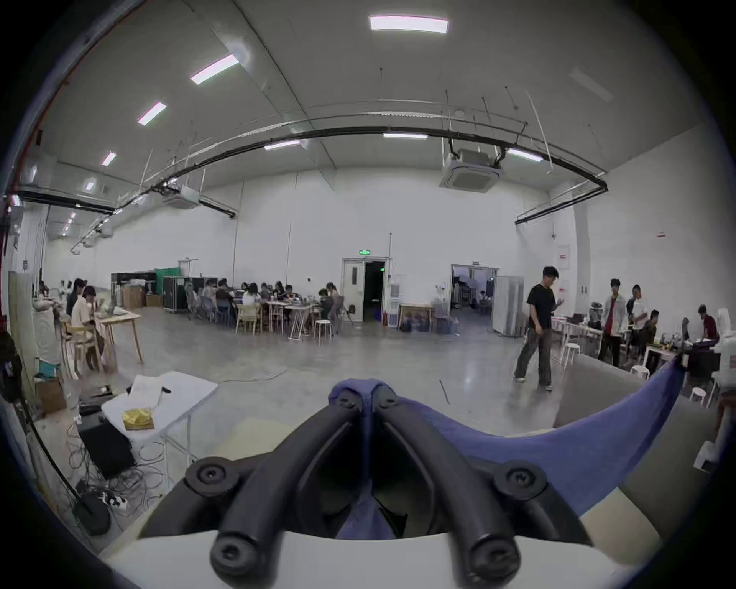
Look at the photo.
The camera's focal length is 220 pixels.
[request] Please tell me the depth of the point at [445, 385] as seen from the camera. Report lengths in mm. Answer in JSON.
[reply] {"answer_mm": 2834}
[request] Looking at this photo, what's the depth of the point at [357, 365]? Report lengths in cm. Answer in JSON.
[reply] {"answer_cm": 356.6}
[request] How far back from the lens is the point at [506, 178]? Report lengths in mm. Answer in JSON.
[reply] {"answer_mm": 6188}
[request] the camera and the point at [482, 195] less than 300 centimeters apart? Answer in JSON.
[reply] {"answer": false}
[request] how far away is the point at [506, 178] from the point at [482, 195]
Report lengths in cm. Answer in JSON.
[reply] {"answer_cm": 127.1}
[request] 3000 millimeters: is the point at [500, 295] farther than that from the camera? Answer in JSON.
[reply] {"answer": true}
